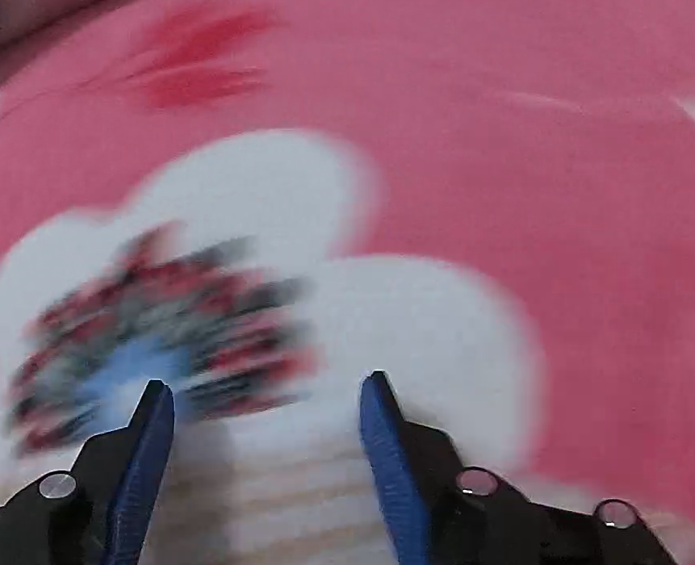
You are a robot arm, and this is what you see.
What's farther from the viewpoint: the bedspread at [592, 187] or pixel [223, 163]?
Pixel [223, 163]

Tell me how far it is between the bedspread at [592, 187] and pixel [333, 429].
11 centimeters

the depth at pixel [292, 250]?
17 centimeters

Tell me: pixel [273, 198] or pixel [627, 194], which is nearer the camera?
Pixel [627, 194]

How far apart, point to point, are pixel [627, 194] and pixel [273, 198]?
13 centimeters

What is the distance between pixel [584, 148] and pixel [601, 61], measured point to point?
5 centimeters

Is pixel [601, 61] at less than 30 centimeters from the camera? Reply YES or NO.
YES

